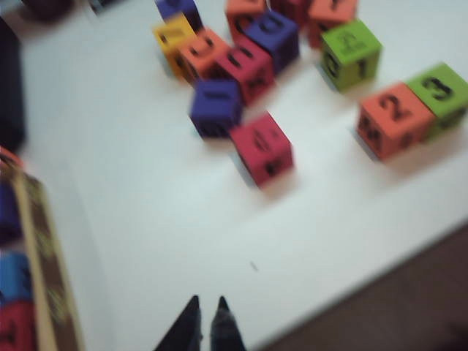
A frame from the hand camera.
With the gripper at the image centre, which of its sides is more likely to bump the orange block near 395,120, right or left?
right
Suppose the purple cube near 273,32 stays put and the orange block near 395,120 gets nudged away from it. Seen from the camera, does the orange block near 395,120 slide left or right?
right
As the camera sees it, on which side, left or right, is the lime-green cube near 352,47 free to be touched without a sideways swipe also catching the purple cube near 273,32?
right
